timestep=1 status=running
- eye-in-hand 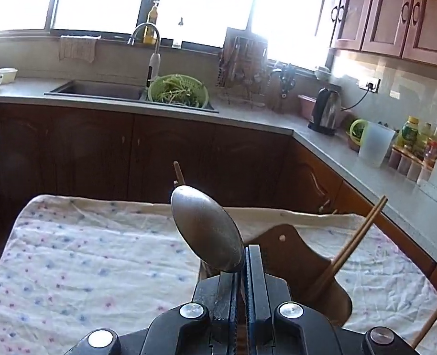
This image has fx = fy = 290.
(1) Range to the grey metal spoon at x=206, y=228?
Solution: 10.0 cm, roughly.
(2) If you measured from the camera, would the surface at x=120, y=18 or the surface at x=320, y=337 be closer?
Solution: The surface at x=320, y=337 is closest.
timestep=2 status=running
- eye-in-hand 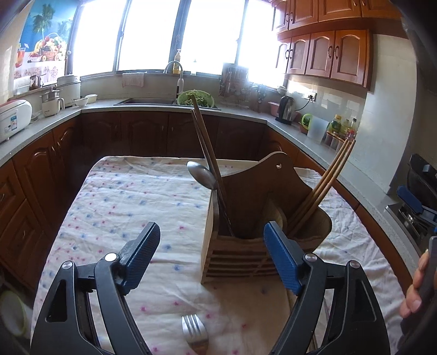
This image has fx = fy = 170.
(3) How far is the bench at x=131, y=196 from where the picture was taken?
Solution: It's roughly 34.2 cm from the lens.
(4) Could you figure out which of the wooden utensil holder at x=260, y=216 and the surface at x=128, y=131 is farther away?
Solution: Looks like the surface at x=128, y=131.
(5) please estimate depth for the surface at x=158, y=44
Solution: I'd say 129.6 cm.
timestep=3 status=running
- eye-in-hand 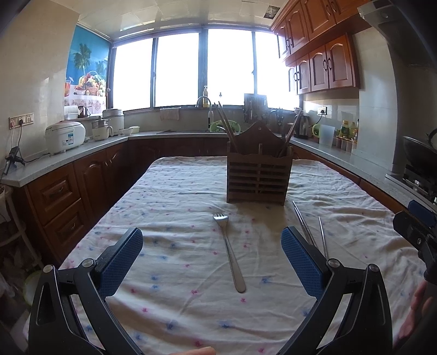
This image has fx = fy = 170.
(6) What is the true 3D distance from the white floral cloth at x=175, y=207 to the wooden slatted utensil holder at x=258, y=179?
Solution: I'd say 19.3 cm.
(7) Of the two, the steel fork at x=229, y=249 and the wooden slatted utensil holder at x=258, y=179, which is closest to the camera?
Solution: The steel fork, it seems.
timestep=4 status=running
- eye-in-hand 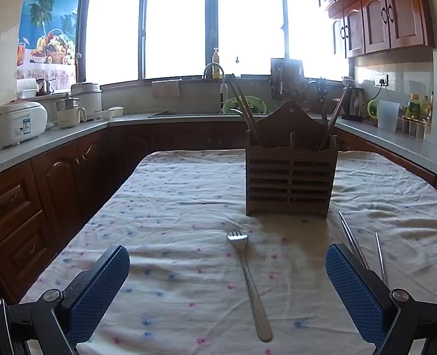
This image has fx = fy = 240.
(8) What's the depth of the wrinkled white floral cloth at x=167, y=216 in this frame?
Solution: Approximately 38.8 cm.
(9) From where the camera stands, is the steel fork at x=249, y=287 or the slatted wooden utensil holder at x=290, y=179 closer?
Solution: That's the steel fork.
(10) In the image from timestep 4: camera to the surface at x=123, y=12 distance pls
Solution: Approximately 178.5 cm.
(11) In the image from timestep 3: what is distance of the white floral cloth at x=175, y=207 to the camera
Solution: It's about 35.9 cm away.
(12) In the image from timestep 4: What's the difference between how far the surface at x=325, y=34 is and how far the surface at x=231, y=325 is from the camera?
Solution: 154.2 cm farther.
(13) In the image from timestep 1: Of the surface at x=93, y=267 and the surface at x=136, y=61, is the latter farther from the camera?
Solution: Yes
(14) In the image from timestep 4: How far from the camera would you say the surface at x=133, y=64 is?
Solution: Somewhere near 196.8 cm.
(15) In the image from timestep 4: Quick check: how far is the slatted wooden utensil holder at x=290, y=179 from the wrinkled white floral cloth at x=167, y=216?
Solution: Looks like 20.7 cm.
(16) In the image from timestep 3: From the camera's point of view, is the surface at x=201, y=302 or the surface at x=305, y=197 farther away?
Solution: The surface at x=305, y=197 is the more distant one.
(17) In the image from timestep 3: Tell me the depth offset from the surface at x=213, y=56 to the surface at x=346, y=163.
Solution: About -115.2 cm.
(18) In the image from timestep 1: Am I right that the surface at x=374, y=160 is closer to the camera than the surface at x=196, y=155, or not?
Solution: Yes
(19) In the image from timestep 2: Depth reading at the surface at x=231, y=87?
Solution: About 133.2 cm from the camera.
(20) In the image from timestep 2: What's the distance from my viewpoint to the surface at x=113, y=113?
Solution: It's roughly 97.7 cm from the lens.
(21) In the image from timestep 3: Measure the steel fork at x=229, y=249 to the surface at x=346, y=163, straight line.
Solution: ~70.9 cm
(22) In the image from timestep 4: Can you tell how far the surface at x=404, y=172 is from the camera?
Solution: About 53.8 cm.
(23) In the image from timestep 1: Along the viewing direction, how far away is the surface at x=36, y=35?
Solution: Roughly 139.6 cm from the viewpoint.
